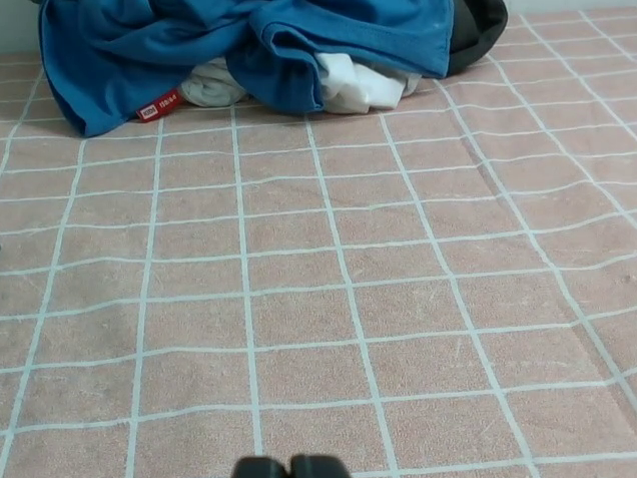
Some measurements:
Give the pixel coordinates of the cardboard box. I can't see the cardboard box here.
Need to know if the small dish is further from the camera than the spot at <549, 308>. I don't see the small dish anywhere in the frame.
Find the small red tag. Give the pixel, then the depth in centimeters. <159, 104>, 61.0 cm
